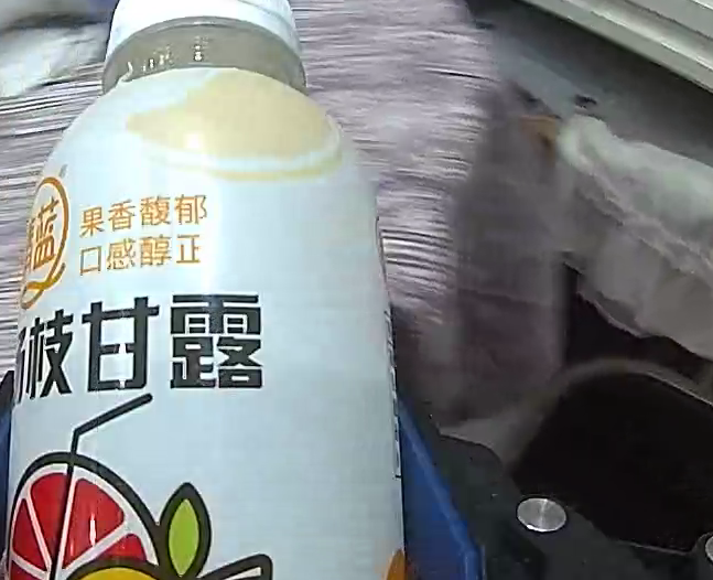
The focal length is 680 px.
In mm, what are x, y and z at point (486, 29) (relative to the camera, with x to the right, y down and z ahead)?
(225, -410, 1034)

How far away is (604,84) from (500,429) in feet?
2.294

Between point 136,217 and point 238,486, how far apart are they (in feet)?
0.133

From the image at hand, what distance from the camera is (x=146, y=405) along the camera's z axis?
3.27 inches

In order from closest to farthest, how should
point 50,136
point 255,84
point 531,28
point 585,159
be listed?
point 255,84 < point 50,136 < point 585,159 < point 531,28

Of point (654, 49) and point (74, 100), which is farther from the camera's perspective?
point (654, 49)

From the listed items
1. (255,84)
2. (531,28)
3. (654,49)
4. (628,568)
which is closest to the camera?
(628,568)

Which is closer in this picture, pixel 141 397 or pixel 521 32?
pixel 141 397

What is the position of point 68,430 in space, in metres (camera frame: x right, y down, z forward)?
(-0.037, 0.019, 0.082)

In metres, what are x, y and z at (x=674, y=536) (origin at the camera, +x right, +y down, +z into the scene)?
(0.239, 0.181, 0.435)

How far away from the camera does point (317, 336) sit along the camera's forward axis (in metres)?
0.096

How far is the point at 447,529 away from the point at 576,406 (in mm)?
355

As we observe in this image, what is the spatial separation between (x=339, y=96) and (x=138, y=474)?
9.80 inches

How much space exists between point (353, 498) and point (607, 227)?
0.766 m

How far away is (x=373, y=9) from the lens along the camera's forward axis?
38.4cm

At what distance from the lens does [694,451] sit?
0.394 metres

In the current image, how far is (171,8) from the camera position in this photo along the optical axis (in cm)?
11.7

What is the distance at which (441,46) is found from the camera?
1.128 ft

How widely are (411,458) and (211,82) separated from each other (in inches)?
2.65

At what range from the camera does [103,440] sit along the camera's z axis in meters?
0.081

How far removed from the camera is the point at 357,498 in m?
0.090

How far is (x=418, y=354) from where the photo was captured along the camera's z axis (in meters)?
0.237

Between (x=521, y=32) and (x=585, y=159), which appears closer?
(x=585, y=159)
